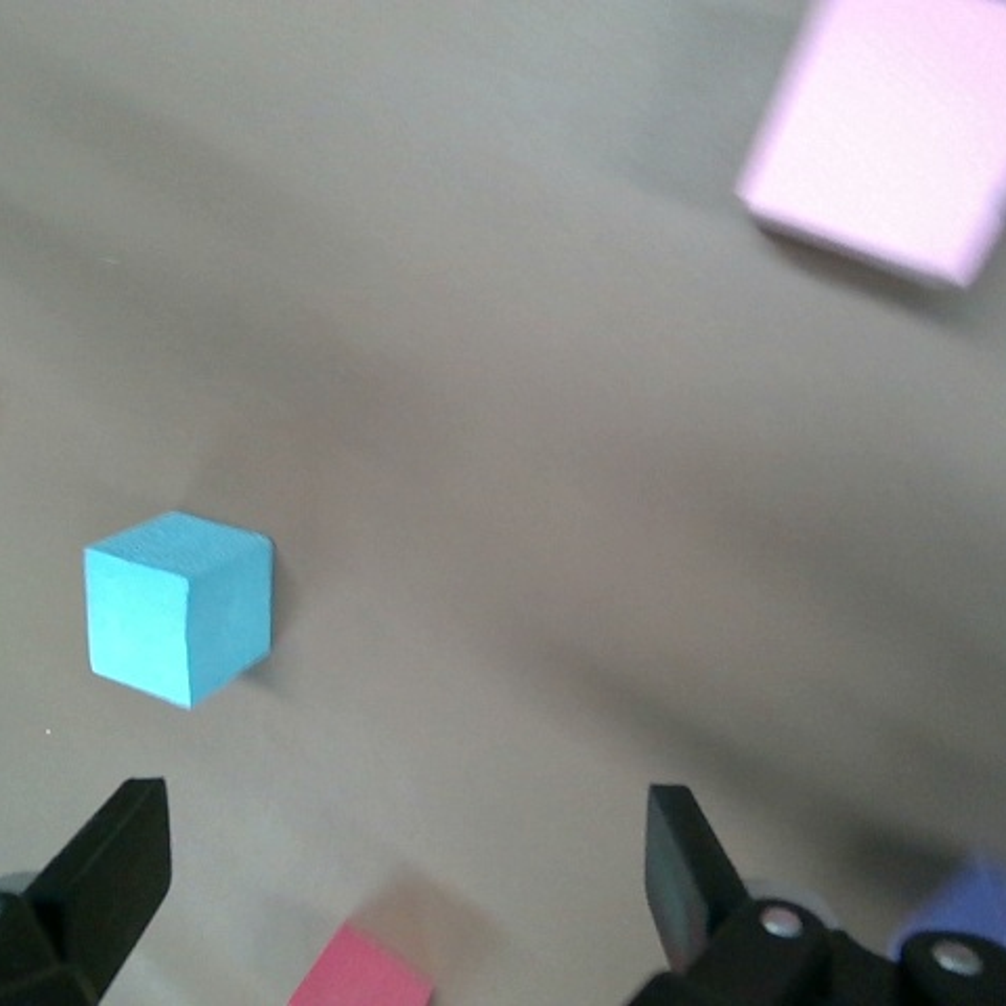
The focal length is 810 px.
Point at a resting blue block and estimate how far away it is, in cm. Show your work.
Pixel: (181, 581)
Opposite edges: (89, 607), (269, 612)
Size in pixels = √((269 - 89)² + (612 - 607)²) = 180 px
Physical size ≈ 8.1 cm
Distance = focal length · physical size / size in pixels = 810 · 8.1 / 180 = 36.5 cm
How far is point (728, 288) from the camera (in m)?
0.288
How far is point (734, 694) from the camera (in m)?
0.324
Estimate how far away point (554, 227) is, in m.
0.305
